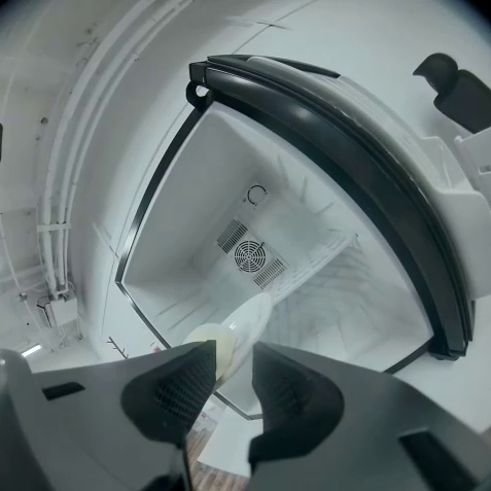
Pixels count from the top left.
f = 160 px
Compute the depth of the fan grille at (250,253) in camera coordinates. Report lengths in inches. Approx. 15.4 in
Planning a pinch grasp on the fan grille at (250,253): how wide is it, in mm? Approx. 78 mm
